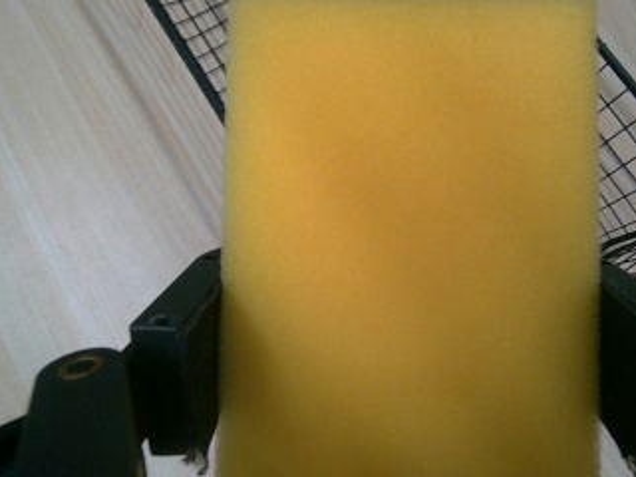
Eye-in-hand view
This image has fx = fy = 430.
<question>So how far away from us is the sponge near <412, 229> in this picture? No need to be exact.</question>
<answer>Around 0.07 meters</answer>
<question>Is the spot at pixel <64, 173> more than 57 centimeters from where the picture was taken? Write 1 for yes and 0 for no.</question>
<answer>0</answer>
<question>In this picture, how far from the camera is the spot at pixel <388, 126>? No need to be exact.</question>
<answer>Around 0.07 meters</answer>
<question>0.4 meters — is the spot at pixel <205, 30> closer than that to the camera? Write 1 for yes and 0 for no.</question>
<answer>1</answer>
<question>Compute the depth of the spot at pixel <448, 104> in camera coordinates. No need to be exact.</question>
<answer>Around 0.07 meters</answer>
